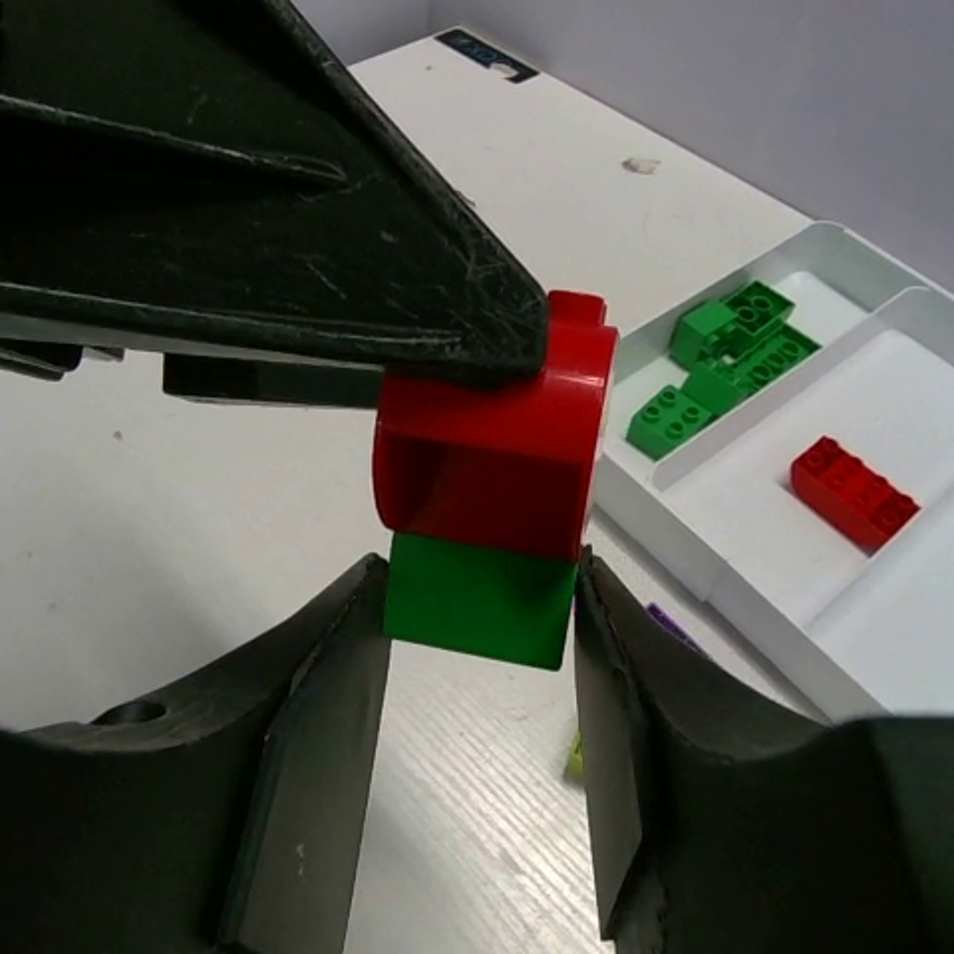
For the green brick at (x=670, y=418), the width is 1.6 in.
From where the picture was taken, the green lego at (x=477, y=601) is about 5.2 in away.
